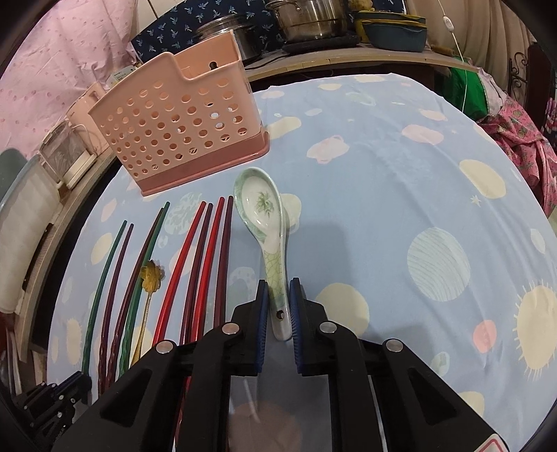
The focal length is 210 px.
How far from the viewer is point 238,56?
0.17 meters

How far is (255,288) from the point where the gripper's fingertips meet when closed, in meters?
0.02

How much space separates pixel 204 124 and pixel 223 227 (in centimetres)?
11.0

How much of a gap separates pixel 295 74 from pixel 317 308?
602mm

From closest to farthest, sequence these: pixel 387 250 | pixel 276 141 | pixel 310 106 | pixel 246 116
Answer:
pixel 387 250 < pixel 246 116 < pixel 276 141 < pixel 310 106

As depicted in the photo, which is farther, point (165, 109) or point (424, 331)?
point (165, 109)

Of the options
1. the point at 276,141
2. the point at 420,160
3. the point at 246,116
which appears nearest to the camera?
the point at 420,160

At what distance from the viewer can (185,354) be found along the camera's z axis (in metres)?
0.06

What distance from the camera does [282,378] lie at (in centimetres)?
9.8

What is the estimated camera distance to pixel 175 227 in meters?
0.19

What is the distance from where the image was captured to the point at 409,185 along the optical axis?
0.14 meters

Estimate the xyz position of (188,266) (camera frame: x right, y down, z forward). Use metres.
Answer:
(-0.073, 0.026, 0.161)

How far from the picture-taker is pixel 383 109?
22.5 cm

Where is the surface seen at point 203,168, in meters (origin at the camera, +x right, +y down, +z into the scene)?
(-0.086, -0.073, 0.226)

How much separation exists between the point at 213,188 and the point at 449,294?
219mm

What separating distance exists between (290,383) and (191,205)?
18.0 cm

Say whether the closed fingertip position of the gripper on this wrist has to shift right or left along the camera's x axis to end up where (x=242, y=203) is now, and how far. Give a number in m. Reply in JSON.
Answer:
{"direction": "left", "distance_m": 0.029}

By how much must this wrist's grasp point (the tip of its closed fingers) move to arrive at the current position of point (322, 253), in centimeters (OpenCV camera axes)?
(2.6, -2.4, 0.6)

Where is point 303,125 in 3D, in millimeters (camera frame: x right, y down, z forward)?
(28, -133, 241)

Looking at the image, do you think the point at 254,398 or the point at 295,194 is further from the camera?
the point at 295,194

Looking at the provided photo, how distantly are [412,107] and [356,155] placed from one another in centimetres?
15.7

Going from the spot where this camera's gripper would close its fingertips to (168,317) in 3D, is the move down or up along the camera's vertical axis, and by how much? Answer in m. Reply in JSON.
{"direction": "down", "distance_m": 0.026}

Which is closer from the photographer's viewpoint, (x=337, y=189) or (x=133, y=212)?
(x=337, y=189)

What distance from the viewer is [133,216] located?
0.23m

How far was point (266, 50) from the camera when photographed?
0.82m

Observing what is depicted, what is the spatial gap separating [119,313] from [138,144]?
7.16 inches

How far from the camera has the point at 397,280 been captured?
0.11 m
